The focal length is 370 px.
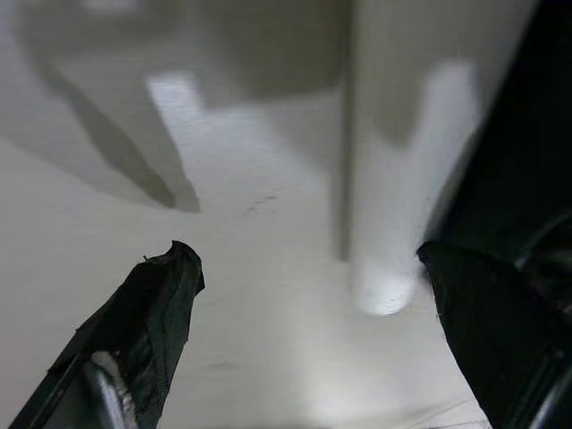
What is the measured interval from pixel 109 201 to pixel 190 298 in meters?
0.039

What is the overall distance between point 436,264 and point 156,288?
69mm

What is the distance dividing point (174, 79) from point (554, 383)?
9.3cm

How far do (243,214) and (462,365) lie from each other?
7.2cm

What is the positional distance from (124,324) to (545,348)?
71 millimetres

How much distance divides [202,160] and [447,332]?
0.077m

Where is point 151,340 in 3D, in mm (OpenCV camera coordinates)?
(-26, 23, 69)

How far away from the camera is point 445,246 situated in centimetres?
9.6

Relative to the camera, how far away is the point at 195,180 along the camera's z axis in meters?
0.105

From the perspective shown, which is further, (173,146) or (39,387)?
(173,146)

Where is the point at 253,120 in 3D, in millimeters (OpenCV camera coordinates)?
(-9, -24, 92)

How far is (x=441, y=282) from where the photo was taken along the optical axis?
9.2cm

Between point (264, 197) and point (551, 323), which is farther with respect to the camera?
point (264, 197)

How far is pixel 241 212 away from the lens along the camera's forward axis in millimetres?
116

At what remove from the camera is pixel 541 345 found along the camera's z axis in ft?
0.201

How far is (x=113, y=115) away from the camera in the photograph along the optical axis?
0.087 m

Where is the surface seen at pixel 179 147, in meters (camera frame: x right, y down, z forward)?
(-0.029, -0.018, 0.097)

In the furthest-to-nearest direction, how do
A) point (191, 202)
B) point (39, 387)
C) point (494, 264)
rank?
1. point (191, 202)
2. point (494, 264)
3. point (39, 387)

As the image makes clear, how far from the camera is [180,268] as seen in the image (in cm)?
8.5

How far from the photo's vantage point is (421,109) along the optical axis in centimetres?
8.0

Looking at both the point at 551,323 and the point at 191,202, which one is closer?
the point at 551,323

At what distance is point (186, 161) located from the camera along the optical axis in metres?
0.101

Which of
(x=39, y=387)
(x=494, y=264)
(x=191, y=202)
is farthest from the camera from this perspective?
(x=191, y=202)
